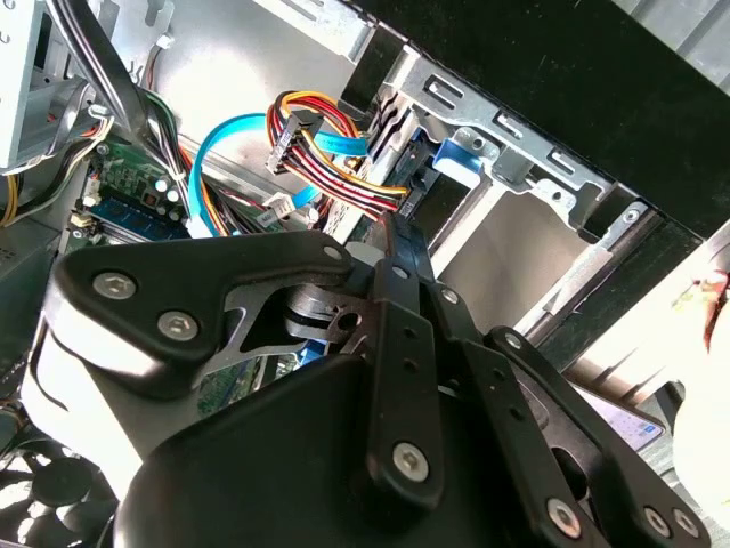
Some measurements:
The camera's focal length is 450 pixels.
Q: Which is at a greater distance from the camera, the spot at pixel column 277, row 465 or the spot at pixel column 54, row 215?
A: spot at pixel column 54, row 215
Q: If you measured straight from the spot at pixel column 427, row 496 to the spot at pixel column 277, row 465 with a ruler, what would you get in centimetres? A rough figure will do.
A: 2
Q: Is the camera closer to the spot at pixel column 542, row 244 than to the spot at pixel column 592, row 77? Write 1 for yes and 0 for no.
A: 0
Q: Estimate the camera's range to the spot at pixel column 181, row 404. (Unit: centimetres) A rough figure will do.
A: 7
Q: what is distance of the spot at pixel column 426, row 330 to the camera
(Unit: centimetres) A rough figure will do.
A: 10
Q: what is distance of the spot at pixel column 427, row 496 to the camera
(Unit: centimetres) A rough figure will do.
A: 6
